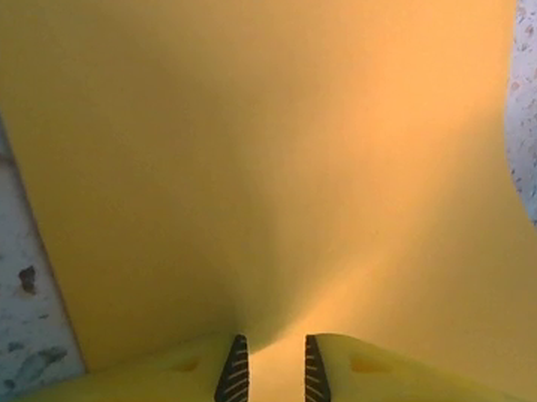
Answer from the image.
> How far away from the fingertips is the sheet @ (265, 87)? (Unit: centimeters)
4.5 centimeters.
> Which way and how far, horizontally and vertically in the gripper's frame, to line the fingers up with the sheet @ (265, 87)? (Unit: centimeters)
Left: 0.1 centimeters, up: 4.4 centimeters.
